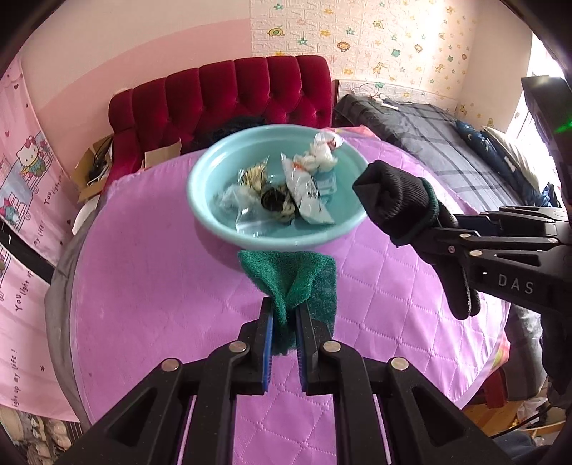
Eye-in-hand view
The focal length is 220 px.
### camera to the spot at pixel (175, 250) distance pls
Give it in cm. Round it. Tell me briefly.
Approximately 33 centimeters.

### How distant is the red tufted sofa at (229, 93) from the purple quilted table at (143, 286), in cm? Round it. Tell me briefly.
Looks like 105 centimeters.

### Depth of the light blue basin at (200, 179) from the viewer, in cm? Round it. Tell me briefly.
Around 30 centimeters.

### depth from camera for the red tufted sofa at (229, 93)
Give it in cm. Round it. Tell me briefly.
Looks like 90 centimeters.

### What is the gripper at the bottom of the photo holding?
A dark green cloth

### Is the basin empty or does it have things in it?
The basin has several items in it, some of them in clear plastic.

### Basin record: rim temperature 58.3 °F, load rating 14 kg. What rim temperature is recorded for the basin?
58.3 °F

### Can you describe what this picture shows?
Two black robot grippers hold fabric items over a purple quilted surface with a pale blue-green basin of plastic-wrapped items on it, in a room with a red tufted backrest and pink decor.

